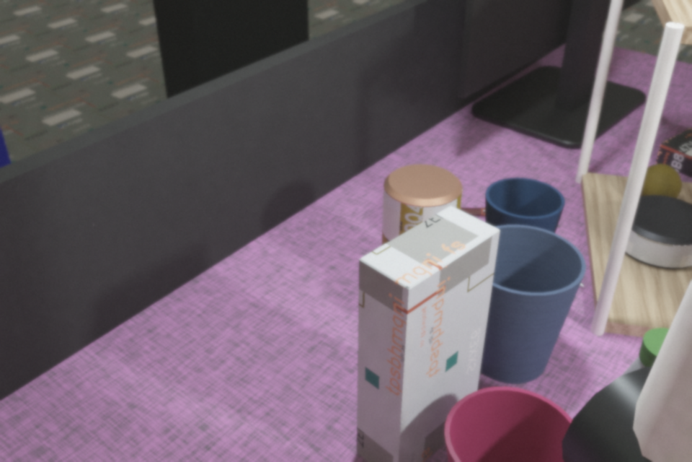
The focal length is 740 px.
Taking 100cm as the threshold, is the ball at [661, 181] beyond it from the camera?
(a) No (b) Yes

(a) No

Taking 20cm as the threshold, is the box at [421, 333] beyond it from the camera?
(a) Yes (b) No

(a) Yes

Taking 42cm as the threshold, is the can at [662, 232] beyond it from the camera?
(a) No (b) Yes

(b) Yes

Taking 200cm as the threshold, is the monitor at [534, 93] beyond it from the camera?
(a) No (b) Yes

(a) No

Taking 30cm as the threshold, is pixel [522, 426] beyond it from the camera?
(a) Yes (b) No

(a) Yes

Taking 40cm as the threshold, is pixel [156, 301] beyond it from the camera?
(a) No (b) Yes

(b) Yes

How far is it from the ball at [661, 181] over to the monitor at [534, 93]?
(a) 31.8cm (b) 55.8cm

(a) 31.8cm

